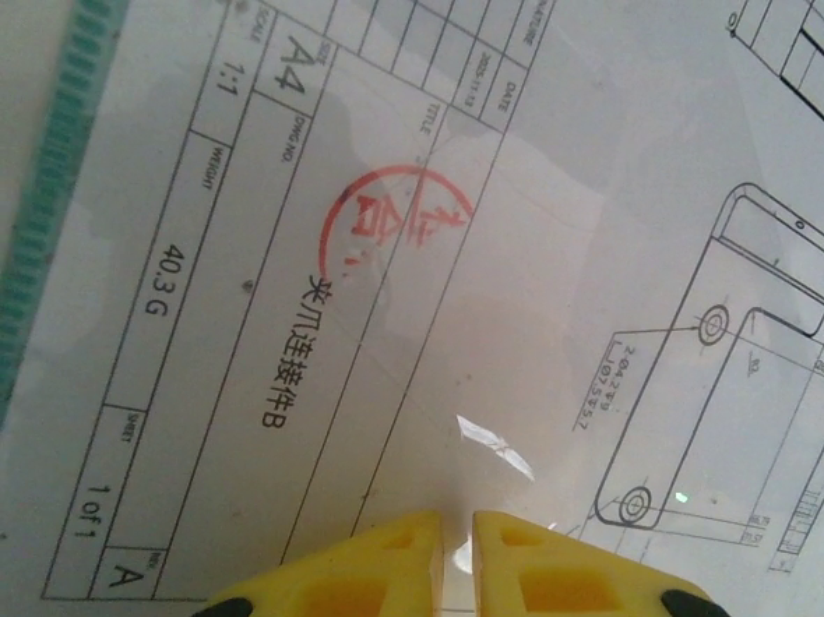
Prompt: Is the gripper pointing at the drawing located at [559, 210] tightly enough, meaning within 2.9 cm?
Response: Nope

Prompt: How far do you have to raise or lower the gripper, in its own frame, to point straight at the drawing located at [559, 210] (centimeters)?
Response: 5.2 cm up

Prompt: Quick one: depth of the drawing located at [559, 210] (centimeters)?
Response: 8.6 cm

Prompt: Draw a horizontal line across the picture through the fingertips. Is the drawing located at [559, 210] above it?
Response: Yep

